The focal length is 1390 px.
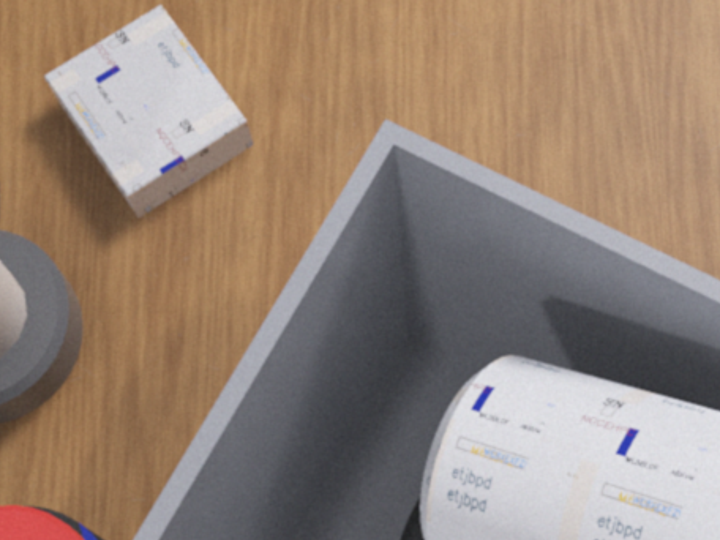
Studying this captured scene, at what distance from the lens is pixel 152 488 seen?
64.3 cm

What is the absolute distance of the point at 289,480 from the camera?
1.826ft

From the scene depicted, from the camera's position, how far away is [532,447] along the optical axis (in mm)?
432

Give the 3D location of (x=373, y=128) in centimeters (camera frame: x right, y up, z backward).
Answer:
(0.7, 7.1, -69.8)

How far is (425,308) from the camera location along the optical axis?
1.971 feet

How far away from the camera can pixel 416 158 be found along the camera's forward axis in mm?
455

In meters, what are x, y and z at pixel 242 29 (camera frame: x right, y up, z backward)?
(-0.061, 0.124, -0.721)

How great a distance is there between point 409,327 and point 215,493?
0.206 metres

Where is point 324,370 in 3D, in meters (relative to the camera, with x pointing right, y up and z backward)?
(-0.013, -0.037, -0.519)

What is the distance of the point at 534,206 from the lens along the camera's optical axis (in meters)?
0.444

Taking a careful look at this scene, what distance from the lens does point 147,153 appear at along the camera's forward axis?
668 millimetres

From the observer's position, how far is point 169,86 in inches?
26.77

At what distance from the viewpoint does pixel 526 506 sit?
428mm
